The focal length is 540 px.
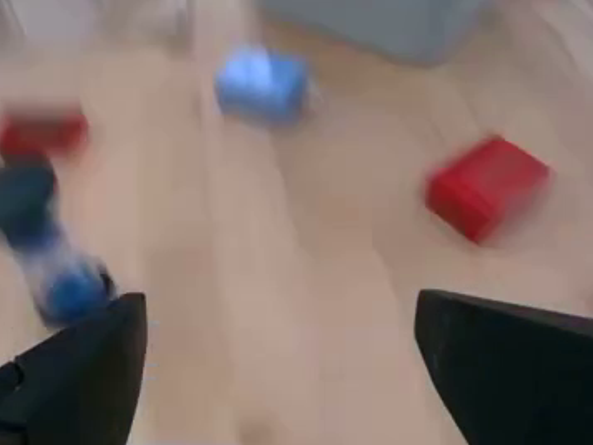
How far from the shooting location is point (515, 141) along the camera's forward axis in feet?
1.248

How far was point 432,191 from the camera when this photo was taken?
0.336 m

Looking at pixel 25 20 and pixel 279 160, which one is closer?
pixel 279 160

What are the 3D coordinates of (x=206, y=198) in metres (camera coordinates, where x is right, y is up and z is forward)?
(-0.060, 0.016, 0.355)

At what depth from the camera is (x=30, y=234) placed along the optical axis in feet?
0.796

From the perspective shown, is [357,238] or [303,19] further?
[303,19]

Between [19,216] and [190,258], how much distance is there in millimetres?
116

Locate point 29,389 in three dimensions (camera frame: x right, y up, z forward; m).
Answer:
(-0.033, -0.021, 0.063)

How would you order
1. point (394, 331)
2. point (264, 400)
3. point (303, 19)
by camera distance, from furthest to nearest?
point (303, 19), point (394, 331), point (264, 400)

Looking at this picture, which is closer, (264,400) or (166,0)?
(264,400)

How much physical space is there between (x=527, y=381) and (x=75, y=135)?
378 millimetres

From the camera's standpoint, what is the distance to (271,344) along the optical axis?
0.291m

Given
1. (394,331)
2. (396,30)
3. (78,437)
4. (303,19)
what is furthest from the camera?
(303,19)

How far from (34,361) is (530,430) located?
0.069 m

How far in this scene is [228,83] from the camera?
38.9 cm

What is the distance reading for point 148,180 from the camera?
1.205ft

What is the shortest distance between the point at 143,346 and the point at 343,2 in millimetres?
383

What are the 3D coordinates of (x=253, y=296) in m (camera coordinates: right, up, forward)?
(-0.025, -0.042, 0.310)

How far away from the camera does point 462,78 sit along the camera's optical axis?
0.423 metres

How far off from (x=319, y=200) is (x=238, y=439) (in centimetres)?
15.8

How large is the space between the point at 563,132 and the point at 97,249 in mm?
320

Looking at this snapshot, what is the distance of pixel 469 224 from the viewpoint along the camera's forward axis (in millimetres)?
325

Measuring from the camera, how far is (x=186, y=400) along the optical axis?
10.71 inches
